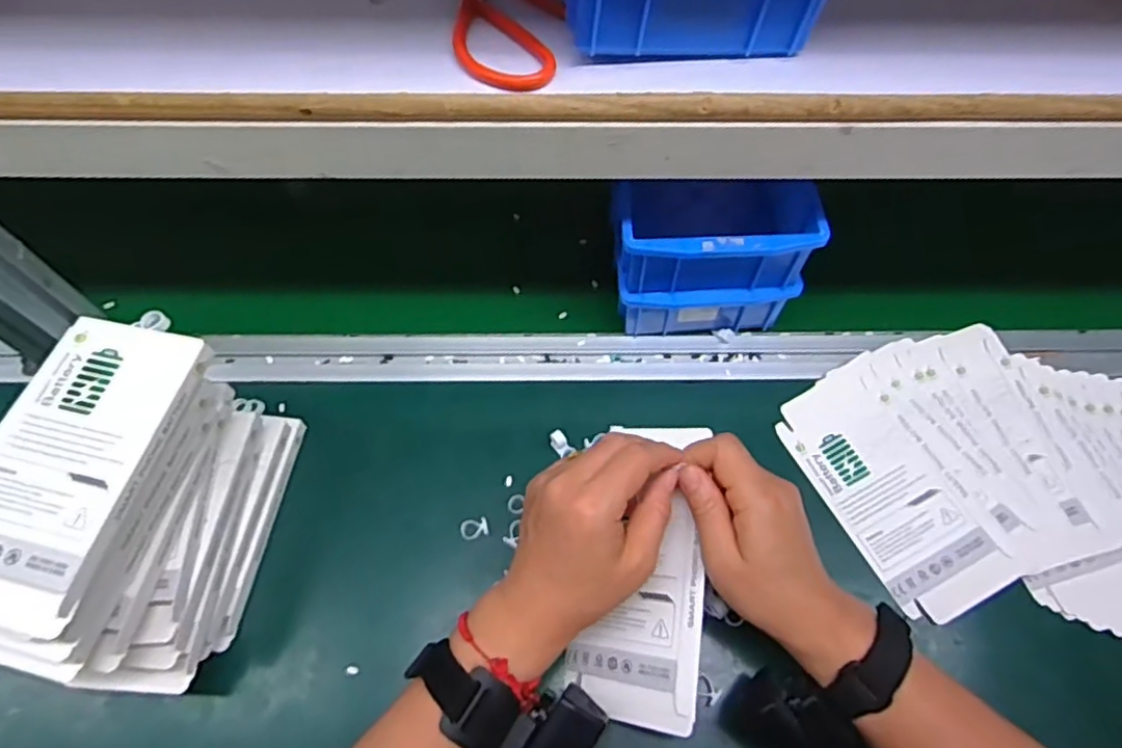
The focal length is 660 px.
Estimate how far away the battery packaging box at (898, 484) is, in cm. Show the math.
Opposite edges: (829, 372), (965, 614)
True span ~ 19.5 cm
Span in the image = sqrt((965 - 829)**2 + (614 - 372)**2) = 278 px
Distance from the camera = focal length * true span / span in the image = 660 * 19.5 / 278 = 46.3 cm
